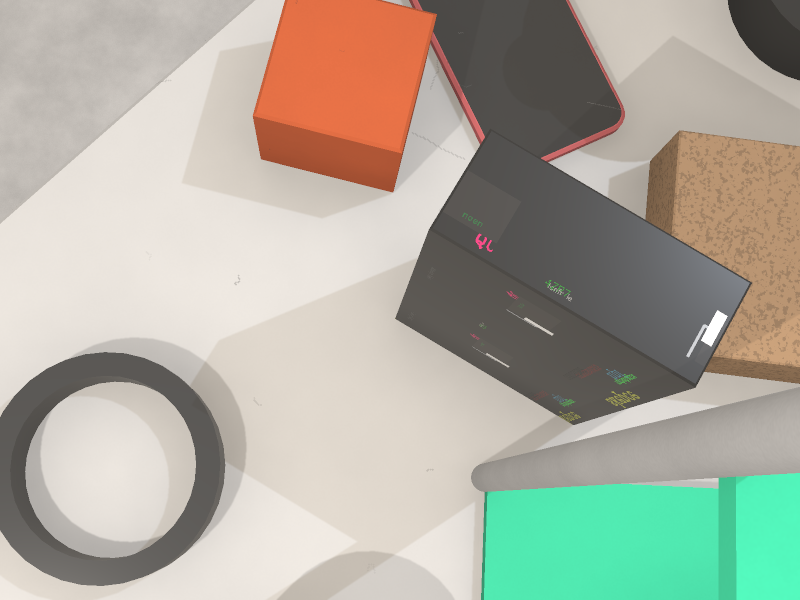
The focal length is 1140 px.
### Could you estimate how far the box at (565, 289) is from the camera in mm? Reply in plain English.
Close to 344 millimetres.

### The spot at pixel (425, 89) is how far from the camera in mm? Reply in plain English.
535 millimetres from the camera.

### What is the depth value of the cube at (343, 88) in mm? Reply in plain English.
467 millimetres from the camera.

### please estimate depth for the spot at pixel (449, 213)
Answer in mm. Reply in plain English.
Approximately 346 millimetres.

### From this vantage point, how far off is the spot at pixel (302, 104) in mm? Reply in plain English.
It's 464 millimetres away.

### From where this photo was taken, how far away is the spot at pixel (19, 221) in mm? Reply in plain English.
Around 512 millimetres.

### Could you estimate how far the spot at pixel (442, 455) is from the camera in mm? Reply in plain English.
That's 506 millimetres.

